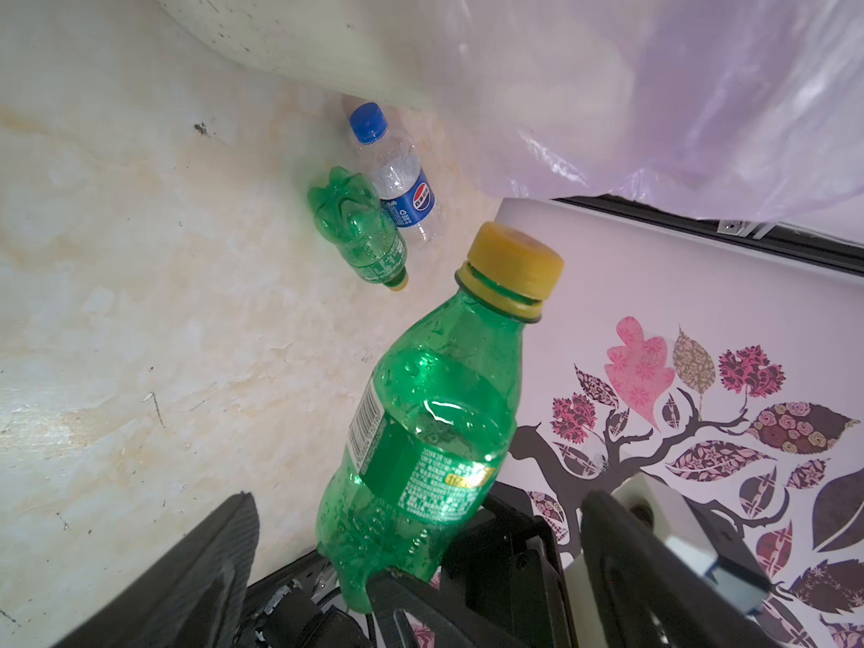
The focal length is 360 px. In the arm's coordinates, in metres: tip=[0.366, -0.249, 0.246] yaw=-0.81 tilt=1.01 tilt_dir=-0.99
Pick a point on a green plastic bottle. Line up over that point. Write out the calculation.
Green plastic bottle: pixel (433, 419)
Where the gripper would land: (48, 266)
Offset right in the picture ≈ 0.044 m
Offset up in the picture ≈ -0.022 m
Picture right, in the arm's axes = (cos(yaw), sin(yaw)) = (cos(-0.81), sin(-0.81)) = (0.689, -0.724)
Picture up, in the arm's axes = (-sin(yaw), cos(yaw)) = (0.724, 0.689)
Move = offset right * picture right + offset up * picture up = 0.044 * (0.689, -0.724) + (-0.022) * (0.724, 0.689) = (0.014, -0.047) m
Target = tip + move = (0.366, -0.249) + (0.014, -0.047) = (0.380, -0.296) m
Length of the move = sqrt(0.014^2 + (-0.047)^2) = 0.049 m
Lined up already (within 0.02 m)? 0.049 >= 0.02, so no
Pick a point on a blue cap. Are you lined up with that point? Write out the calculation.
Blue cap: pixel (369, 122)
Where the gripper would land: (48, 266)
Offset right in the picture ≈ 0.236 m
Offset up in the picture ≈ 0.035 m
Picture right, in the arm's axes = (cos(yaw), sin(yaw)) = (cos(-0.81), sin(-0.81)) = (0.689, -0.724)
Picture up, in the arm's axes = (-sin(yaw), cos(yaw)) = (0.724, 0.689)
Move = offset right * picture right + offset up * picture up = 0.236 * (0.689, -0.724) + 0.035 * (0.724, 0.689) = (0.188, -0.147) m
Target = tip + move = (0.366, -0.249) + (0.188, -0.147) = (0.554, -0.396) m
Length of the move = sqrt(0.188^2 + (-0.147)^2) = 0.239 m
Lined up (within 0.02 m)? 0.239 >= 0.02, so no
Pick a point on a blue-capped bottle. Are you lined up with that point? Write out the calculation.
Blue-capped bottle: pixel (390, 163)
Where the gripper would land: (48, 266)
Offset right in the picture ≈ 0.254 m
Offset up in the picture ≈ 0.000 m
Picture right, in the arm's axes = (cos(yaw), sin(yaw)) = (cos(-0.81), sin(-0.81)) = (0.689, -0.724)
Picture up, in the arm's axes = (-sin(yaw), cos(yaw)) = (0.724, 0.689)
Move = offset right * picture right + offset up * picture up = 0.254 * (0.689, -0.724) + 0.000 * (0.724, 0.689) = (0.175, -0.184) m
Target = tip + move = (0.366, -0.249) + (0.175, -0.184) = (0.541, -0.433) m
Length of the move = sqrt(0.175^2 + (-0.184)^2) = 0.254 m
Lined up (within 0.02 m)? 0.254 >= 0.02, so no
